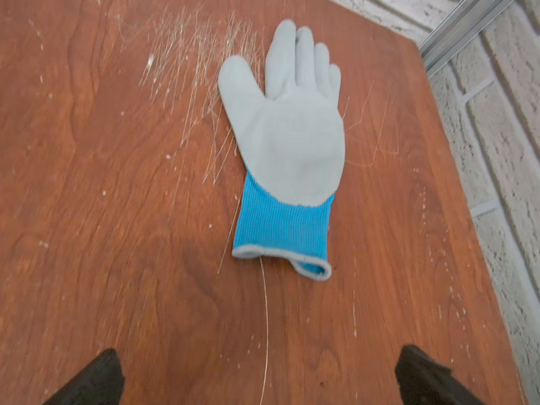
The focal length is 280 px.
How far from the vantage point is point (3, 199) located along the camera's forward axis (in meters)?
0.148

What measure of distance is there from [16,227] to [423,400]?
19.7 centimetres

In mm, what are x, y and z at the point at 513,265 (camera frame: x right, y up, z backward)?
(270, -66, -322)

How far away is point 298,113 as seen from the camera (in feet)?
0.786

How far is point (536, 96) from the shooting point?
0.331 metres

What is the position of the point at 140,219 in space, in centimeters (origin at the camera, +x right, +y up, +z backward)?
(-8.2, -1.0, -17.4)

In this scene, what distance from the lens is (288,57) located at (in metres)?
0.258

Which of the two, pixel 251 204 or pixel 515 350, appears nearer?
pixel 251 204

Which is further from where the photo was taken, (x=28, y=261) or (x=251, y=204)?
(x=251, y=204)

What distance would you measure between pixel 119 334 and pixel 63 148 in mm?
112

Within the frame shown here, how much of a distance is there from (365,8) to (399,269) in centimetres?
35.6

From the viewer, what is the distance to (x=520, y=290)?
0.312 meters

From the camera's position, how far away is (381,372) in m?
0.201

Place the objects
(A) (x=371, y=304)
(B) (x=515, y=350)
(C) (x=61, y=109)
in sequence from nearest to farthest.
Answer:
1. (C) (x=61, y=109)
2. (A) (x=371, y=304)
3. (B) (x=515, y=350)

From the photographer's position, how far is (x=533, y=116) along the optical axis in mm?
329

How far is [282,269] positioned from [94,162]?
140mm

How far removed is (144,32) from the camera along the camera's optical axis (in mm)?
232

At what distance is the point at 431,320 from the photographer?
9.37 inches

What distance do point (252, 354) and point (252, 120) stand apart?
0.157 m

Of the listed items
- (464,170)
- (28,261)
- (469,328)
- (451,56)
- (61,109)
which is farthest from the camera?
(451,56)

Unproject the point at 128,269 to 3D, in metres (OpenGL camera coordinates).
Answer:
(-0.083, -0.036, -0.161)

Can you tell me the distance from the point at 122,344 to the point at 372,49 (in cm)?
40.4

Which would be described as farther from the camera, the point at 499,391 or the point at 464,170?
the point at 464,170
